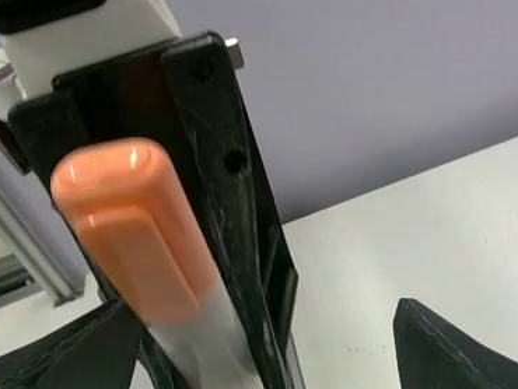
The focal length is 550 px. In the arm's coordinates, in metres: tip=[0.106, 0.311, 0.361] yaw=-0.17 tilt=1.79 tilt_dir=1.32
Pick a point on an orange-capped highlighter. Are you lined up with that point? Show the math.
Orange-capped highlighter: pixel (116, 191)
Where the gripper would land if it went straight down: below the picture
Error right in the picture ≈ -0.010 m
Error up in the picture ≈ -0.018 m (measured parallel to the ground, though from here the point appears above the landing spot)
Picture right, in the arm's axes = (cos(yaw), sin(yaw)) = (cos(-0.17), sin(-0.17)) = (0.986, -0.169)
Picture up, in the arm's axes = (-sin(yaw), cos(yaw)) = (0.169, 0.986)
Move = error right * picture right + error up * picture up = -0.010 * (0.986, -0.169) + (-0.018) * (0.169, 0.986) = (-0.013, -0.016) m
New position = tip + move = (0.106, 0.311) + (-0.013, -0.016) = (0.093, 0.295) m
Distance to move = sqrt((-0.013)^2 + (-0.016)^2) = 0.021 m
Lined up (within 0.02 m)? 0.021 >= 0.02, so no
